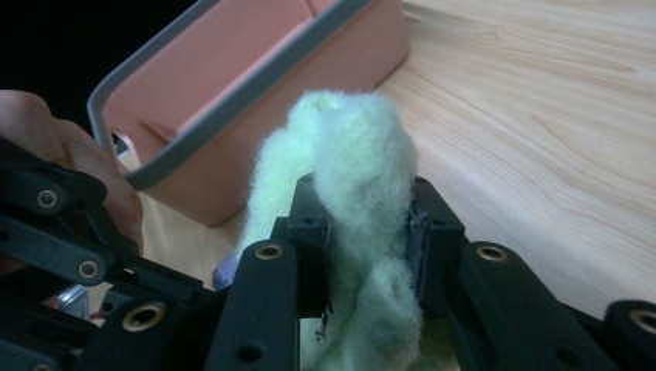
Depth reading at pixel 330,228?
8.4 cm
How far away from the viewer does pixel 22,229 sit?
9.5 cm
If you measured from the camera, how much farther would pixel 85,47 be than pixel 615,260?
31.7 cm
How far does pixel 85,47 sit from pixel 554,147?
58.4 cm
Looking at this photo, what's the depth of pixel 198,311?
6.2 cm
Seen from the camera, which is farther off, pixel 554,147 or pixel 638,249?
pixel 554,147
